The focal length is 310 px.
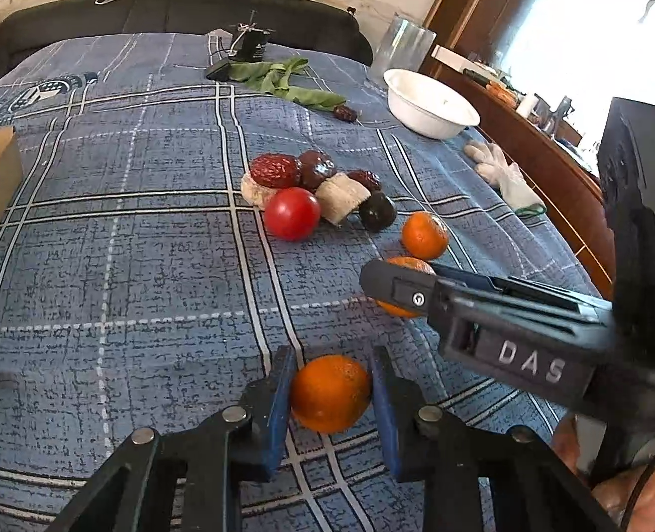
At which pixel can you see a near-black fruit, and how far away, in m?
(376, 211), 0.195 m

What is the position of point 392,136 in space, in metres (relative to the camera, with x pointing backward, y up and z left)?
(-0.284, 0.129, -0.064)

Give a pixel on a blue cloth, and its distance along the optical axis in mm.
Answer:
(133, 262), 129 mm

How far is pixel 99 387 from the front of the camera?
8.9 centimetres

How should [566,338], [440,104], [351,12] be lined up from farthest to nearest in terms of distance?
[351,12] > [440,104] > [566,338]

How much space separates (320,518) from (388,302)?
98mm

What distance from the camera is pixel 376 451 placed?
0.364ft

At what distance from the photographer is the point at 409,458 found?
6.2 cm

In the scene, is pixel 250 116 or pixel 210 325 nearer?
pixel 210 325

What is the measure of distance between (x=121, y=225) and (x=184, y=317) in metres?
0.069

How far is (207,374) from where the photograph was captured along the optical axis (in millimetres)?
110

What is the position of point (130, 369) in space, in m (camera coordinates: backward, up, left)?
(-0.098, -0.040, 0.078)

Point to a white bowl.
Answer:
(429,104)

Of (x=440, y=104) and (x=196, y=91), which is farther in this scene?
(x=440, y=104)

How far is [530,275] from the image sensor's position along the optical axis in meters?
0.240

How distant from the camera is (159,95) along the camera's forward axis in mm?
236

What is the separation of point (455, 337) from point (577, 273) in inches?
13.49

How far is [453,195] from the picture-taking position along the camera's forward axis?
263 millimetres

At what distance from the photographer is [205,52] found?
371mm

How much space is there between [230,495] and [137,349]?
3.18 inches

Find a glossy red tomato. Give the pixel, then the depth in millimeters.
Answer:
(292, 213), 158 millimeters
